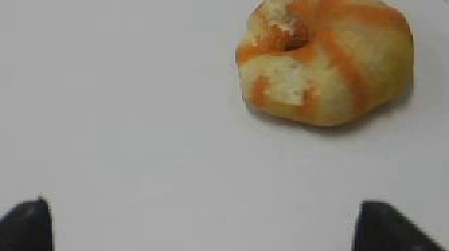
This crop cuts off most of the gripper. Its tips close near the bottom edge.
What left-right shift would put the TCP in line with the croissant? Answer in cm.
right 6.9 cm
What distance separates the croissant from the camera? Answer in cm.
33.8 cm
